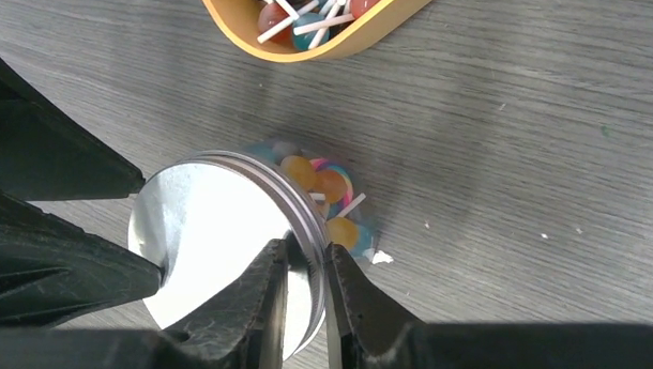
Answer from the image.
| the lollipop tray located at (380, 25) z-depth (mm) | 157 |
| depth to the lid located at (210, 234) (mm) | 161 |
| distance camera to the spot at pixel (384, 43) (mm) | 188 |
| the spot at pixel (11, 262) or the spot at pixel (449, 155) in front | spot at pixel (11, 262) |
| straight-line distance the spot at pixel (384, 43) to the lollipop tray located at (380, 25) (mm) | 31 |
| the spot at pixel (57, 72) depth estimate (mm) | 282 |
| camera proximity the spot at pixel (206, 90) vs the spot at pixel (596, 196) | spot at pixel (596, 196) |
